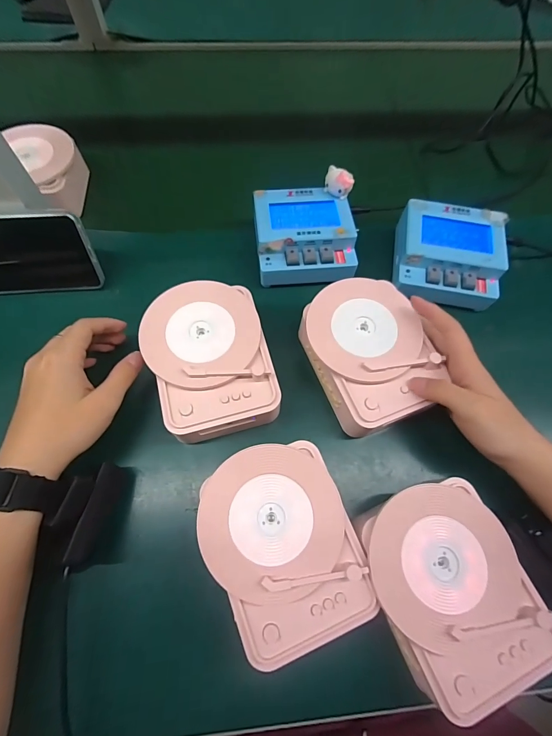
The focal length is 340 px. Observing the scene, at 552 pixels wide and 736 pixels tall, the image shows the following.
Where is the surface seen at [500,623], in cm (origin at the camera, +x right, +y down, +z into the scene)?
(14.6, 16.6, 22.3)

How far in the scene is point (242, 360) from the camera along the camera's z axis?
28.6 cm

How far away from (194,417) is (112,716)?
0.683ft

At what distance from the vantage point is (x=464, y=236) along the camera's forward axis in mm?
353

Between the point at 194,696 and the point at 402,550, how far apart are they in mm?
197

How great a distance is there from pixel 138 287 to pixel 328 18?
32.25 inches

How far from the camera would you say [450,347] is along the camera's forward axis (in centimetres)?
27.9

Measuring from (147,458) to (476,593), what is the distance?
10.30 inches

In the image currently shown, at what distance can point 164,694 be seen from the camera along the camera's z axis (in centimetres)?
25.3

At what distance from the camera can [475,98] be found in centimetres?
46.7

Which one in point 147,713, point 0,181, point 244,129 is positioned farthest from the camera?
point 244,129

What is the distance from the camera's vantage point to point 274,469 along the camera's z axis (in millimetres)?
254

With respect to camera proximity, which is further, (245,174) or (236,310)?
(245,174)

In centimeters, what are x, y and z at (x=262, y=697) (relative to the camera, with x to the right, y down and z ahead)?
(-1.1, 26.3, 27.3)

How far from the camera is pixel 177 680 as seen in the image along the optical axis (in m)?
0.26

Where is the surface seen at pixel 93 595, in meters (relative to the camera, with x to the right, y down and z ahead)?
(-0.131, 0.164, 0.245)

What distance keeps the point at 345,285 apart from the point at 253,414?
5.70 inches

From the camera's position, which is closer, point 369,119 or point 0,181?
point 0,181

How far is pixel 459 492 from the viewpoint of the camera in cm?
25.4

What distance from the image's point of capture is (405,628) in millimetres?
221

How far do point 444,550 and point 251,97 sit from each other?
0.74m

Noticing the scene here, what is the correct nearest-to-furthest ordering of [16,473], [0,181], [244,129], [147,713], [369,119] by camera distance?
[16,473]
[147,713]
[0,181]
[369,119]
[244,129]
